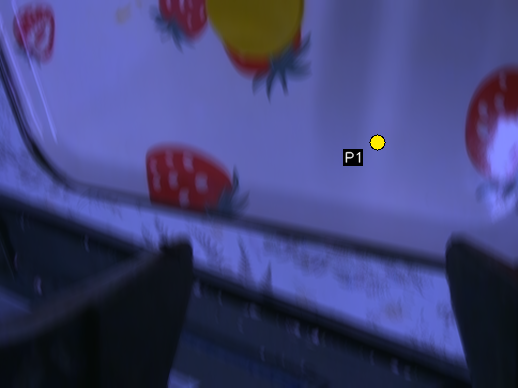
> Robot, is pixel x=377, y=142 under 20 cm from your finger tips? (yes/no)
yes
